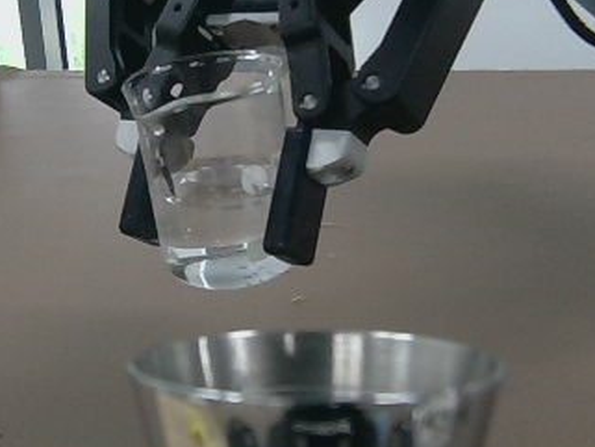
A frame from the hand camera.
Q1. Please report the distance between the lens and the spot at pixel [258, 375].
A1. approximately 0.203 metres

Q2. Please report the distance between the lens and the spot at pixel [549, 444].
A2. approximately 0.445 metres

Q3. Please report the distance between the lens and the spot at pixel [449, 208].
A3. approximately 0.720 metres

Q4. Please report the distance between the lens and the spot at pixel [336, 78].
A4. approximately 0.260 metres

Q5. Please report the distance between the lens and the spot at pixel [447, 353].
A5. approximately 0.247 metres

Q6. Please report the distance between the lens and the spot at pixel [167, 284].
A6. approximately 0.599 metres

